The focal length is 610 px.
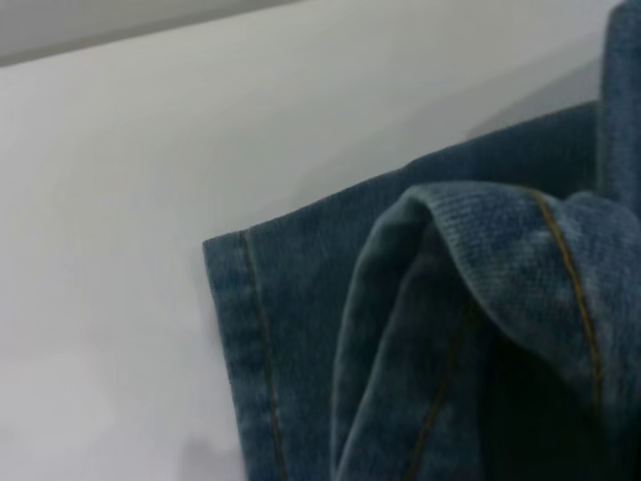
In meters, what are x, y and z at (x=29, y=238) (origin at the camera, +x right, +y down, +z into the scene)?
(-0.115, -0.003, 0.239)

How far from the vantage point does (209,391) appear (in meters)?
0.230

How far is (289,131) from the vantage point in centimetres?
25.3

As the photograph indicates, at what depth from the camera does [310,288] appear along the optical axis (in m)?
0.231

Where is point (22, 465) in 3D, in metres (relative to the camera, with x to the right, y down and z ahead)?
(-0.109, 0.078, 0.221)

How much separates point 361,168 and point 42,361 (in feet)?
0.466

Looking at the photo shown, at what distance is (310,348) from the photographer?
0.742ft

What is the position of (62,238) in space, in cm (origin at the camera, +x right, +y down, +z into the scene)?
(-10.3, -0.3, 24.0)

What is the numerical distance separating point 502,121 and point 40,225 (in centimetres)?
19.1

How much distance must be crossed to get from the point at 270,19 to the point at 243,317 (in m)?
0.129

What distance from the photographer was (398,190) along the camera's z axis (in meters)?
0.241

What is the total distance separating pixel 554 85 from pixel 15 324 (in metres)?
0.236

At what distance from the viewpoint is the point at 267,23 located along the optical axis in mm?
264

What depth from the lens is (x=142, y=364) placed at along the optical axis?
231 millimetres

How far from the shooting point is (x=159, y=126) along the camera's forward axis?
0.825 feet

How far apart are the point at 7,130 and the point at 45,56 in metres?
0.035

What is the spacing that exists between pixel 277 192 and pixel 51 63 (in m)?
0.109

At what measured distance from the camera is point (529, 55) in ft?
0.871
